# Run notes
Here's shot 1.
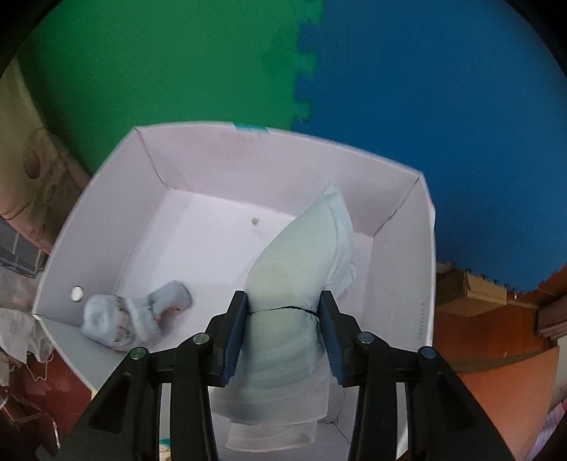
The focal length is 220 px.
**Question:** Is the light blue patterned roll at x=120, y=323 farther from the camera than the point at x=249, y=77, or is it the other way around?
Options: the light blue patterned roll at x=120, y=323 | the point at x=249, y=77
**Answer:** the point at x=249, y=77

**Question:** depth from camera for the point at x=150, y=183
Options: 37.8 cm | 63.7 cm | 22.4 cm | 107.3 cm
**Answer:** 22.4 cm

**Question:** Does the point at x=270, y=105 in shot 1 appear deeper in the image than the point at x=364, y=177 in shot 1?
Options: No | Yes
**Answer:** Yes

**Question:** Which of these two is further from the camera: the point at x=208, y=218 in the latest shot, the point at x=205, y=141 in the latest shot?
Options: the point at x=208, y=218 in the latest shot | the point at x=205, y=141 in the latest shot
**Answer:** the point at x=208, y=218 in the latest shot

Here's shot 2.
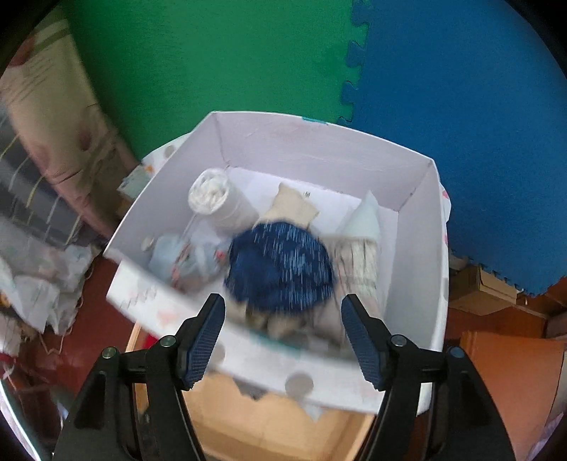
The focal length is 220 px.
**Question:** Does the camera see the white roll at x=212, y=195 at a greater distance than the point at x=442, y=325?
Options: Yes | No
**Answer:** Yes

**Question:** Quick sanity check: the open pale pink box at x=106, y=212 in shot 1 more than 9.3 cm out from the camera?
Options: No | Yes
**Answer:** Yes

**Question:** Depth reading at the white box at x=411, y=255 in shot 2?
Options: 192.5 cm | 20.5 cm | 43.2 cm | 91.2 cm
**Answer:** 20.5 cm

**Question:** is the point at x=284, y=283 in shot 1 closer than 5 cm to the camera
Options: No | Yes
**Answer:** No

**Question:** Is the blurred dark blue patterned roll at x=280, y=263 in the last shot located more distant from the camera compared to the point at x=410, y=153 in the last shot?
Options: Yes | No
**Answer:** No

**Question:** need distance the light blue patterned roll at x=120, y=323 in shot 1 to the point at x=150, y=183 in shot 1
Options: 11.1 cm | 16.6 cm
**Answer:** 16.6 cm

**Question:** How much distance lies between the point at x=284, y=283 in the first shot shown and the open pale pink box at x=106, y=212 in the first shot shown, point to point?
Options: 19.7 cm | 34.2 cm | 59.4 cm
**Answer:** 19.7 cm

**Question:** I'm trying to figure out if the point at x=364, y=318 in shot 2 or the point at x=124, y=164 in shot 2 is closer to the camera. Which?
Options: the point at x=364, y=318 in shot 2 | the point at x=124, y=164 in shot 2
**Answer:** the point at x=364, y=318 in shot 2

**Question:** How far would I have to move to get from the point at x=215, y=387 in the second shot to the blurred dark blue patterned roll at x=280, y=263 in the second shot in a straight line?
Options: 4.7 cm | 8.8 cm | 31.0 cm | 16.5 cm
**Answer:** 31.0 cm

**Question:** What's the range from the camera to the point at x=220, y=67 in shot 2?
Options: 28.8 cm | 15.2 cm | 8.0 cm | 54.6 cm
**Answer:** 28.8 cm

